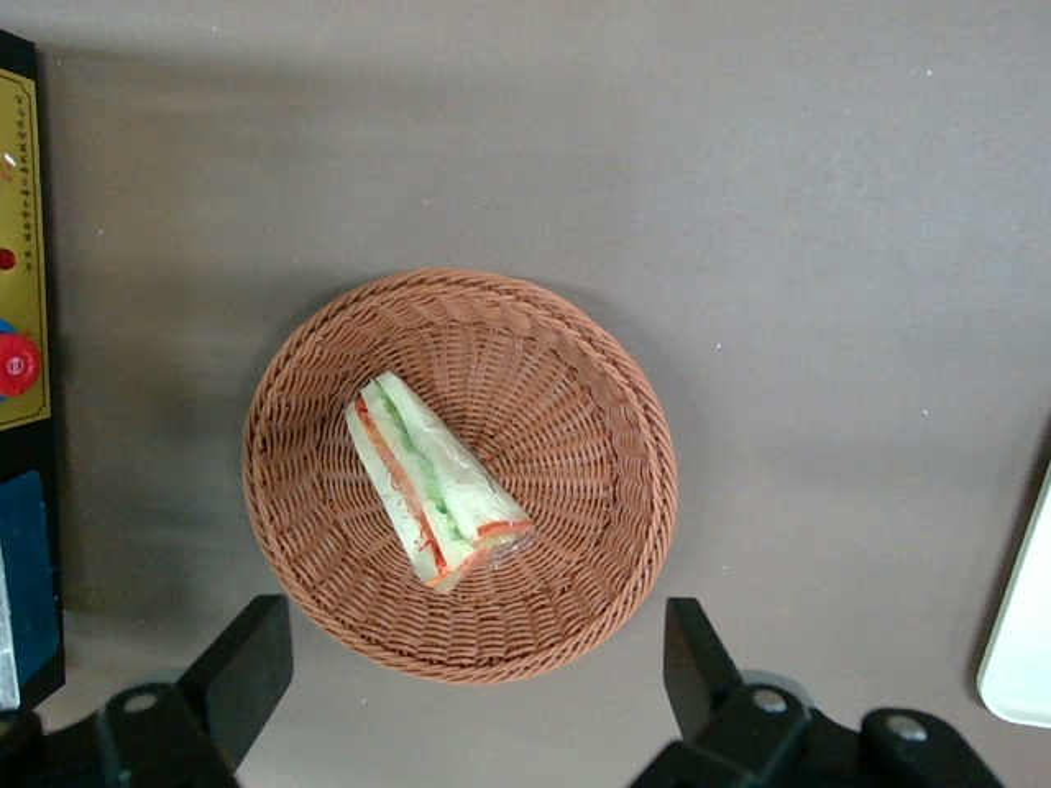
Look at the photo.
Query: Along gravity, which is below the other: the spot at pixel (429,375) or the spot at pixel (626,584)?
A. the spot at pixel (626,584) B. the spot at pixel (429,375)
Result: B. the spot at pixel (429,375)
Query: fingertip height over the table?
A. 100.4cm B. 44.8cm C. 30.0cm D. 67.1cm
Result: C. 30.0cm
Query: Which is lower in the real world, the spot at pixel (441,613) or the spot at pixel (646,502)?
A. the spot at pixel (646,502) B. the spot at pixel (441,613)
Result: B. the spot at pixel (441,613)
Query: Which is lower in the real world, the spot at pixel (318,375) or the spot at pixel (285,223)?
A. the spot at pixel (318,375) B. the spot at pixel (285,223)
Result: B. the spot at pixel (285,223)
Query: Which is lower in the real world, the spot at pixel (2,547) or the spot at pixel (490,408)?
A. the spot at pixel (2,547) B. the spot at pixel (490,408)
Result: B. the spot at pixel (490,408)
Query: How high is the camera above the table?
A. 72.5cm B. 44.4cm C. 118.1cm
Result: B. 44.4cm
